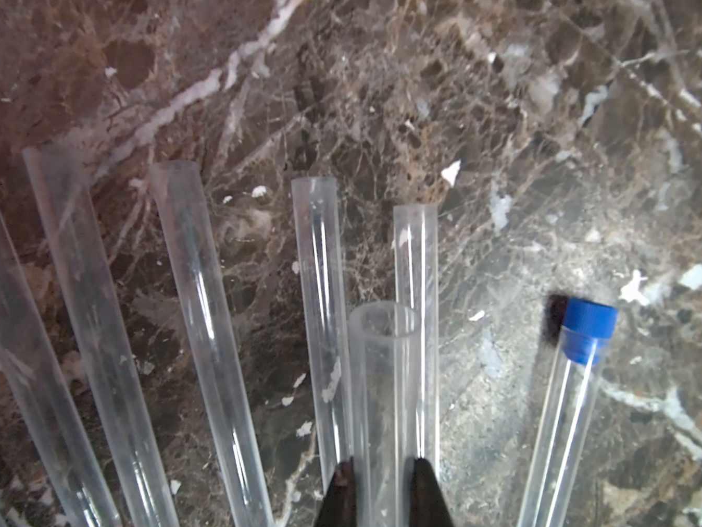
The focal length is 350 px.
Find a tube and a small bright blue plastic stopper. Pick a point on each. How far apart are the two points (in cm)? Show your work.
Tube: at (177, 187), depth: about 12.5 cm
Small bright blue plastic stopper: at (590, 320), depth: about 11.9 cm
Offset in the image plane: about 15.0 cm
Depth offset = 12.5 - 11.9 = 0.6 cm
Total distance = sqrt(offset in the image plane^2 + depth offset^2) = sqrt(15.0^2 + 0.6^2) = 15.0 cm
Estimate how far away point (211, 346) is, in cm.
13.6
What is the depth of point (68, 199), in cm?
12.9
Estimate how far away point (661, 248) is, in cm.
12.8
